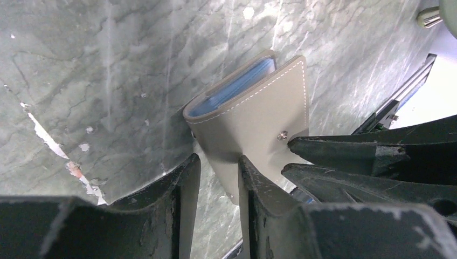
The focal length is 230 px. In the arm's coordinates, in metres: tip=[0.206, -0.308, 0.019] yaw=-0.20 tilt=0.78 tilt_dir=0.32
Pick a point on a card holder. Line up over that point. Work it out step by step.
Card holder: at (246, 116)
Where the gripper would land: (218, 158)
Error right in the picture: about 0.011 m
Error up in the picture: about 0.032 m
Picture right, in the arm's axes = (cos(yaw), sin(yaw)) = (cos(-0.20), sin(-0.20)) = (0.980, -0.199)
Picture up, in the arm's axes = (-sin(yaw), cos(yaw)) = (0.199, 0.980)
Move = error right * picture right + error up * picture up = 0.011 * (0.980, -0.199) + 0.032 * (0.199, 0.980) = (0.017, 0.029) m
Goal = tip + move = (0.206, -0.308) + (0.017, 0.029) = (0.223, -0.279) m
Length of the move = sqrt(0.017^2 + 0.029^2) = 0.034 m
Lined up already (within 0.02 m)? 0.034 >= 0.02, so no
